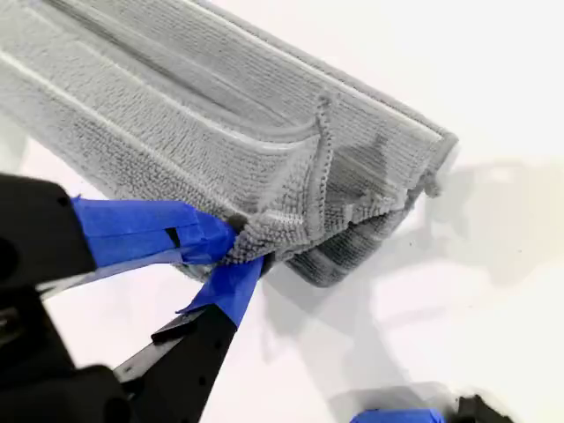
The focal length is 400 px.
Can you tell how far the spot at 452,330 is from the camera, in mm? 181
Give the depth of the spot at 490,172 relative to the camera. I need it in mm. 168
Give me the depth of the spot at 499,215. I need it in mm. 172
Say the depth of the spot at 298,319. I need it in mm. 211
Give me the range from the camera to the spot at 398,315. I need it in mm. 191
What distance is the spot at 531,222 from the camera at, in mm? 168
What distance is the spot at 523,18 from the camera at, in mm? 144
